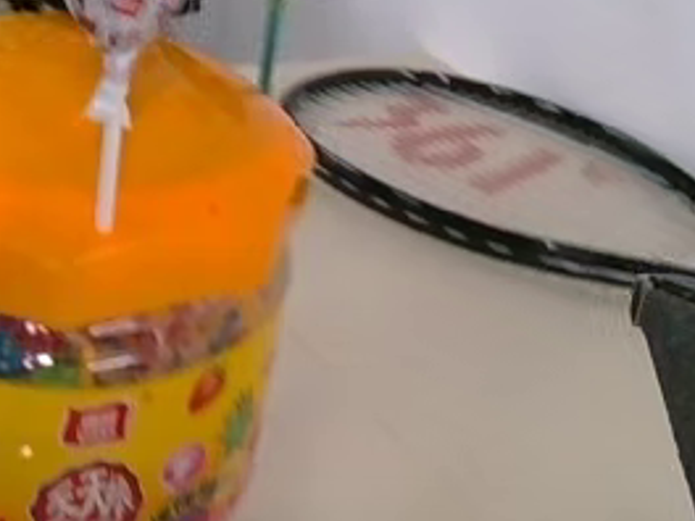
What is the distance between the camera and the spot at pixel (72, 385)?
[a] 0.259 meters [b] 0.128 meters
a
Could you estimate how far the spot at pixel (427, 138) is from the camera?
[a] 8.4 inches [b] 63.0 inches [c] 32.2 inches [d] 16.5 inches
c
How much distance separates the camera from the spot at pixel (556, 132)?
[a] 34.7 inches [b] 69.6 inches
a
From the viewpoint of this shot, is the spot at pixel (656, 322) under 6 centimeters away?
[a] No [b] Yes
a
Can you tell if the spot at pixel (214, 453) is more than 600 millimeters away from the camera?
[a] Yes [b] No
b
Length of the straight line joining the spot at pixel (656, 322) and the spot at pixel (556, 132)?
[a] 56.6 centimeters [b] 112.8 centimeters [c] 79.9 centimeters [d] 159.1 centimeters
c
